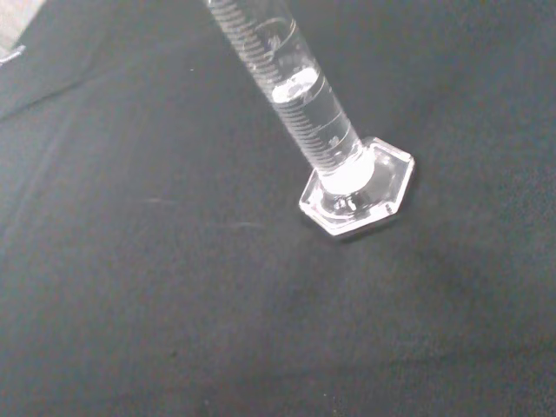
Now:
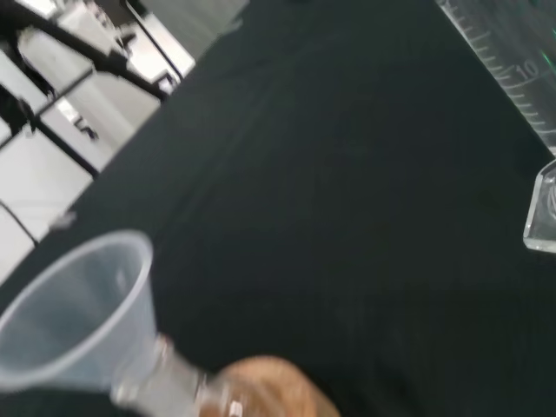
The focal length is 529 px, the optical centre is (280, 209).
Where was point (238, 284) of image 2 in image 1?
[39, 389]
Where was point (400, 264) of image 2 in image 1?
[211, 338]
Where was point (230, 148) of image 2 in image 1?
[20, 211]
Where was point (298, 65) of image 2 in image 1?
[89, 103]
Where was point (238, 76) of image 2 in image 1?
[24, 119]
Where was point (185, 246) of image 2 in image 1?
out of view
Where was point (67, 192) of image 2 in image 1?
out of view
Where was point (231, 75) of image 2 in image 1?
[16, 117]
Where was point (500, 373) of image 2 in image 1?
out of view
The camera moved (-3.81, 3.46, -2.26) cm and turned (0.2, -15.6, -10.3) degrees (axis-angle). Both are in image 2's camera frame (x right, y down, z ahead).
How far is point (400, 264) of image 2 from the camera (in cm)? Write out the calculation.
Match in image 1: (211, 338)
Lens distortion: small
With the camera's turn undone = (211, 338) rotated by (-0.2, 15.6, 10.3) degrees = (333, 338)
Parallax in y = 338 - 264 = 74 px
Pixels from centre = 338 - 209 = 129 px
Depth = (focal length · move down - pixels from centre · move ahead) / parallax = (529 · 3.46 - 129 · (-2.26)) / 74 = (1830.34 - (-291.54)) / 74 = 2121.88 / 74 = 28.7 cm
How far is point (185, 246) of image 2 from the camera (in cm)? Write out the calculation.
Match in image 1: out of view, so can't triangulate
Depth ≈ 42.5 cm
